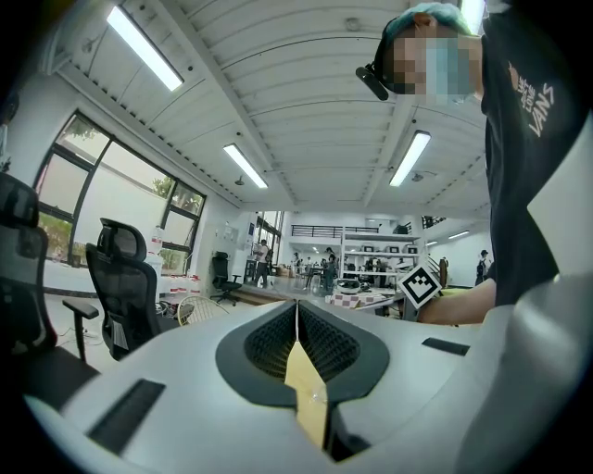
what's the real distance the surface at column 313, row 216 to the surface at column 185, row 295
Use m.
4.93
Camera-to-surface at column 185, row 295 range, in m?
2.49
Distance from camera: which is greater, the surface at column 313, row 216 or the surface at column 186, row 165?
surface at column 313, row 216
